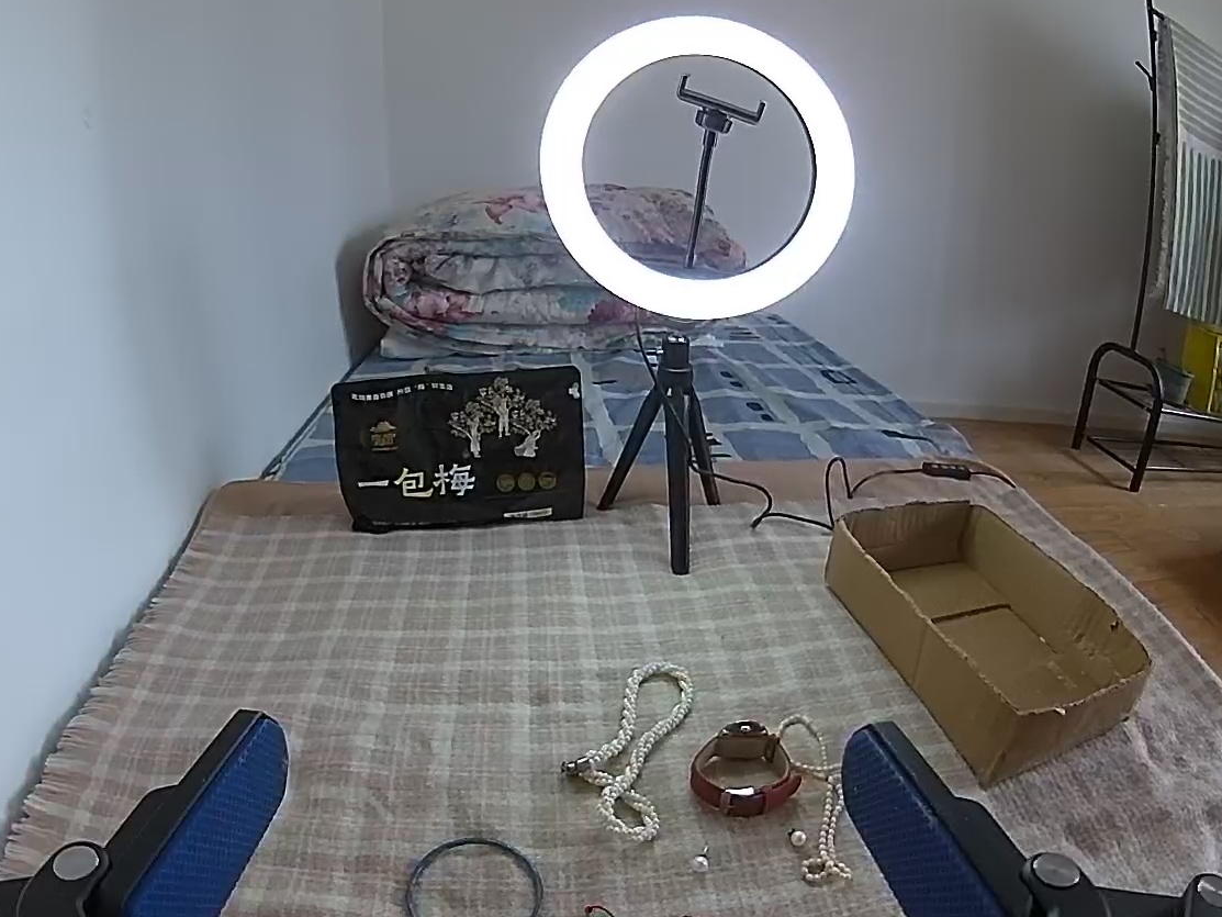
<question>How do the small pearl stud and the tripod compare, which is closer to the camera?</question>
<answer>the small pearl stud</answer>
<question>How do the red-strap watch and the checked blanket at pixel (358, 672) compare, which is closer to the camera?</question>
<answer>the red-strap watch</answer>
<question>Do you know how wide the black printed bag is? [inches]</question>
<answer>5.8in</answer>
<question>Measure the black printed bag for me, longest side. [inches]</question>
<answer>9.3in</answer>
